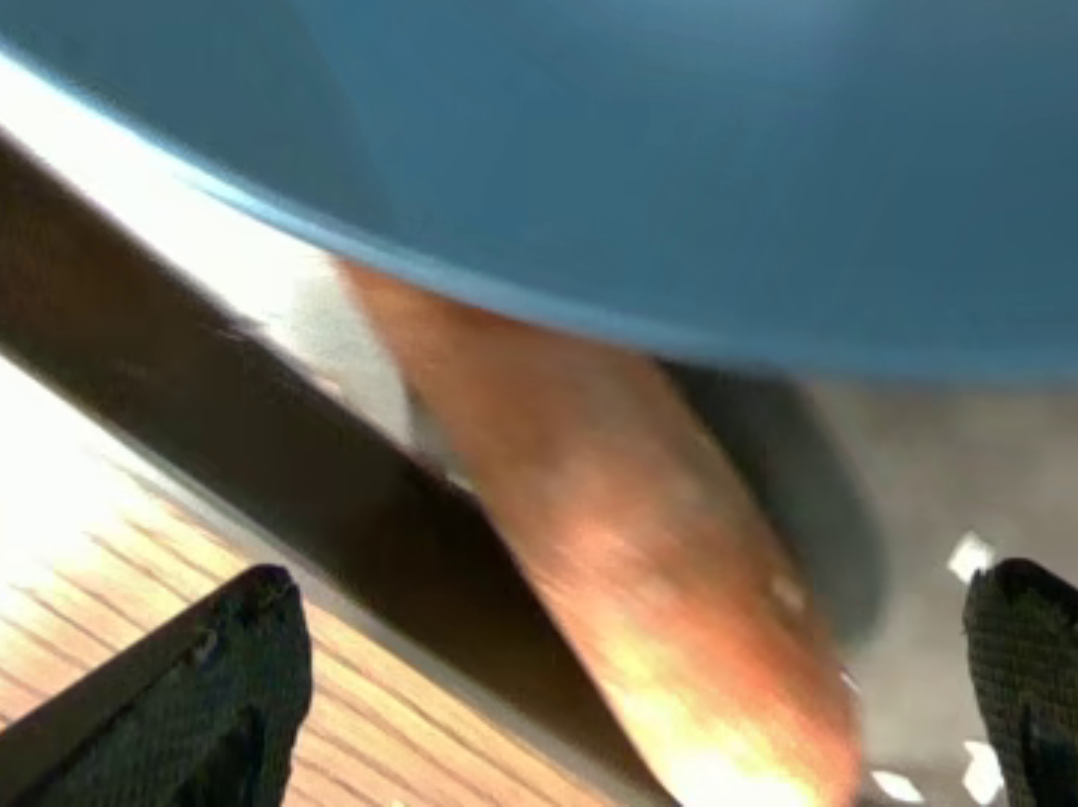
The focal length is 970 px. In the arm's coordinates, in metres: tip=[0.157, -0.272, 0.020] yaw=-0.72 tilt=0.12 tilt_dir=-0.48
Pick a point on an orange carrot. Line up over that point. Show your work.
Orange carrot: pixel (642, 541)
Going straight down, the gripper lands at: (615, 576)
Offset right in the picture ≈ 0.003 m
Offset up in the picture ≈ 0.004 m
Picture right, in the arm's axes = (cos(yaw), sin(yaw)) = (cos(-0.72), sin(-0.72)) = (0.752, -0.659)
Picture up, in the arm's axes = (-sin(yaw), cos(yaw)) = (0.659, 0.752)
Move = offset right × picture right + offset up × picture up = 0.003 × (0.752, -0.659) + 0.004 × (0.659, 0.752) = (0.005, 0.001) m
Target = tip + move = (0.157, -0.272) + (0.005, 0.001) = (0.162, -0.271) m
Length of the move = √(0.005² + 0.001²) = 0.005 m
Lined up before moving (within 0.02 m)? 0.005 < 0.02, so yes
